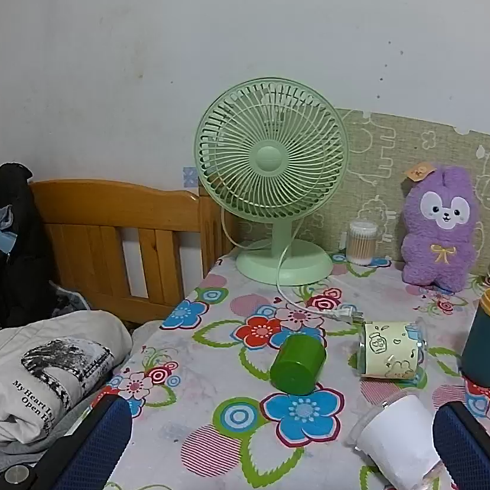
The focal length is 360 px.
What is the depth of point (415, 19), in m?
0.484
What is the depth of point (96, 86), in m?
0.665
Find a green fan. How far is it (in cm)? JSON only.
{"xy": [271, 143], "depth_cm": 45.7}
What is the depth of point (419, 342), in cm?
36.8
